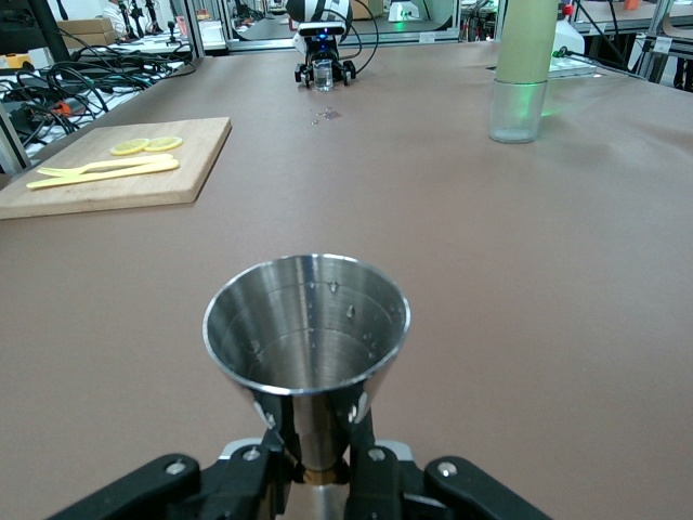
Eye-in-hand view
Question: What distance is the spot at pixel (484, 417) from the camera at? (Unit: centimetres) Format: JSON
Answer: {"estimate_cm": 23.5}

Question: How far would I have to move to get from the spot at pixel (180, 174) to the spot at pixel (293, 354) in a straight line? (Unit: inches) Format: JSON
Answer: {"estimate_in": 18.1}

